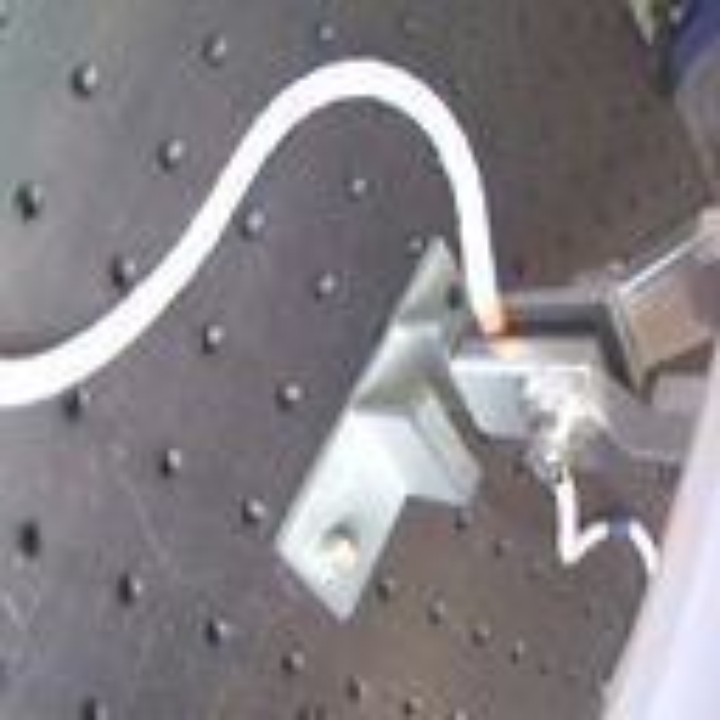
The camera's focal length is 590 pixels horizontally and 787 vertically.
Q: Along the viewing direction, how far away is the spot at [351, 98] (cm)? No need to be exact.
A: About 17 cm.
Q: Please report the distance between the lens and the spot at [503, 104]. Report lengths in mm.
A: The depth is 210 mm.
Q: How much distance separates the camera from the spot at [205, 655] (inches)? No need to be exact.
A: It's 5 in away.
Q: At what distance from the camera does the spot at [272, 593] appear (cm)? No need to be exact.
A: Depth: 15 cm.
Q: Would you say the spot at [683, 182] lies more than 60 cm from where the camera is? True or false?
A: False.
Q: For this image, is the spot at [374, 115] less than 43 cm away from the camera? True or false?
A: True.
